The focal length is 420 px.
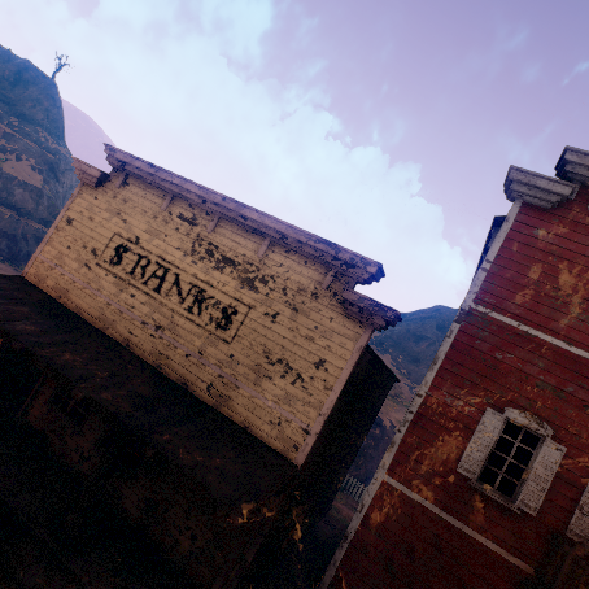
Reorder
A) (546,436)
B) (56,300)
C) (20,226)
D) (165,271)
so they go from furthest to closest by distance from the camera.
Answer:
(20,226) → (56,300) → (165,271) → (546,436)

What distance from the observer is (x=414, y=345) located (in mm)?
51917

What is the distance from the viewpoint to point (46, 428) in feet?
36.1

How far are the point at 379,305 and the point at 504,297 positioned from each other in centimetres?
258

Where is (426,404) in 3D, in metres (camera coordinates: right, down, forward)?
(2.71, 2.27, 8.48)

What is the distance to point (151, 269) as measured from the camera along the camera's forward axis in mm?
11318

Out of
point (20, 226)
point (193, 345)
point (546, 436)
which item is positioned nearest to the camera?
point (546, 436)

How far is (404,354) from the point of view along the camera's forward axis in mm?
49995

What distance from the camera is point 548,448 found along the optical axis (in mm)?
7606

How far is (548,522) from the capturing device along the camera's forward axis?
737 centimetres

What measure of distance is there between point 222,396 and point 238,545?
11.2 feet

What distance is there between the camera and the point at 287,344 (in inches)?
378

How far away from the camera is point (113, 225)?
39.8ft

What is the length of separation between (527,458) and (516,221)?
258 inches

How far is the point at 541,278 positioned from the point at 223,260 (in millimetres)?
7312

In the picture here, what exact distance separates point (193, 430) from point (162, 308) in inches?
146

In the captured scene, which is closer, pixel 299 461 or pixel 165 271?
pixel 299 461

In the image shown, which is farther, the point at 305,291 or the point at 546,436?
the point at 305,291

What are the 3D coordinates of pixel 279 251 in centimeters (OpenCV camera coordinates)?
(-37, -107, 1031)

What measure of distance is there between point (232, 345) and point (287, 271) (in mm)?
2212

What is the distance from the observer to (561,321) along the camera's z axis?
26.7 ft

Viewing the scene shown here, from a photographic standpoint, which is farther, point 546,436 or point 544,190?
point 544,190

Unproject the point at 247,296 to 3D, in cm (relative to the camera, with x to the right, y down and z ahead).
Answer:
(-117, 6, 1026)
